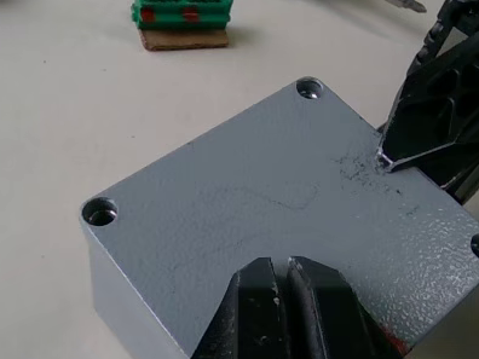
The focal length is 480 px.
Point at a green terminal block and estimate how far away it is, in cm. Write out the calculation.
Position in the image: (191, 10)
Endpoints: (133, 4), (231, 4)
Size in pixels = 231 - 133 = 98 px
True size ≈ 4.5 cm
Depth = focal length · true size / size in pixels = 480 · 4.5 / 98 = 22.0 cm
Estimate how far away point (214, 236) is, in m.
0.11
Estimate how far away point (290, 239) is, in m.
0.11
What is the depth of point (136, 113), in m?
0.20
